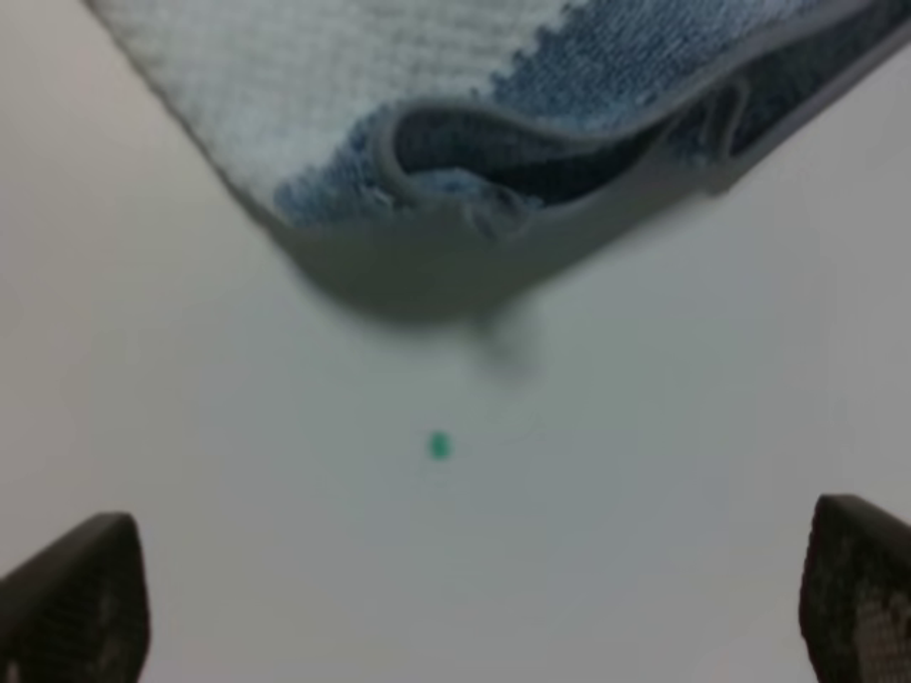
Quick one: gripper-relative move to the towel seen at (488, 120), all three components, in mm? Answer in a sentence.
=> The end effector reaches the towel seen at (488, 120) with its fingertips after moving 8 mm right, 42 mm up and 124 mm forward.
